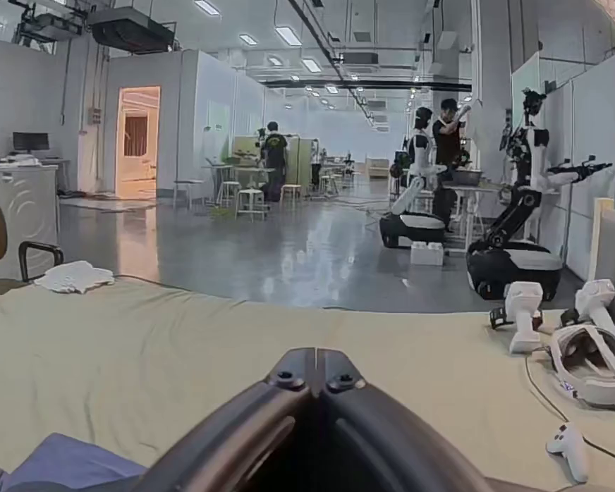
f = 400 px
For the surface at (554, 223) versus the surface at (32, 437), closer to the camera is the surface at (32, 437).
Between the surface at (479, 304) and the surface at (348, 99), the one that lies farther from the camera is the surface at (348, 99).
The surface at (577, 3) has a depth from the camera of 5.58 m.
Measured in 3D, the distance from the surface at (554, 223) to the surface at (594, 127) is 1.32 m.
